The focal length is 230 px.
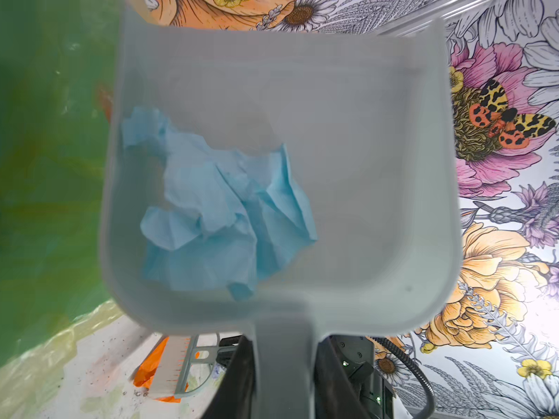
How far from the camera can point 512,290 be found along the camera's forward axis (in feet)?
1.900

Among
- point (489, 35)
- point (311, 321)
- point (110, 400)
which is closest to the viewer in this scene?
point (311, 321)

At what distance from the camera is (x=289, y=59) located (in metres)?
0.093

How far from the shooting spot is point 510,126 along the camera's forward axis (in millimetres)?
506

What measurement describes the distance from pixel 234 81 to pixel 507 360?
3.003 feet

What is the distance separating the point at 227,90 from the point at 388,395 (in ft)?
1.642

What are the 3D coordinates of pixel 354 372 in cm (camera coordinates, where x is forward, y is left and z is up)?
(33.8, -10.6, -21.5)

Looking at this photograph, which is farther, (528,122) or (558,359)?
(558,359)

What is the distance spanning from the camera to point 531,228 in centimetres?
53.5

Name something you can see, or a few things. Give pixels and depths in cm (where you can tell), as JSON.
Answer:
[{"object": "grey-blue dustpan", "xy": [356, 182], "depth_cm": 9.0}, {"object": "light blue scrap", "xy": [218, 217]}]

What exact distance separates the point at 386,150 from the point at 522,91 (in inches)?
25.83

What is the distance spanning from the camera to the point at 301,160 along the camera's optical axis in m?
0.091

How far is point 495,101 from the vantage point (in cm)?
50.6

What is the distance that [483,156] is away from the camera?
538 mm

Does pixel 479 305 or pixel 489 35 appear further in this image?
pixel 479 305

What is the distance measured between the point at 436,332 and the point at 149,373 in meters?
0.723

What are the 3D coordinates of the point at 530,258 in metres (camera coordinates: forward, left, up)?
(0.550, -0.595, -0.109)

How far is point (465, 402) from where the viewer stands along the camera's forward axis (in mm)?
691
